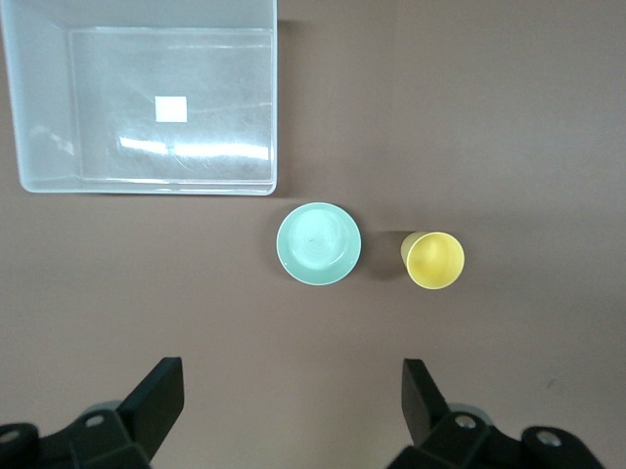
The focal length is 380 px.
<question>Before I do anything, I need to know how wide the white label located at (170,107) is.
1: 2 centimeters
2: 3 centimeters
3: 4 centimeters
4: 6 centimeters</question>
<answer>3</answer>
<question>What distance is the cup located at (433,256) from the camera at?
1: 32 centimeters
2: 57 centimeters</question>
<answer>2</answer>
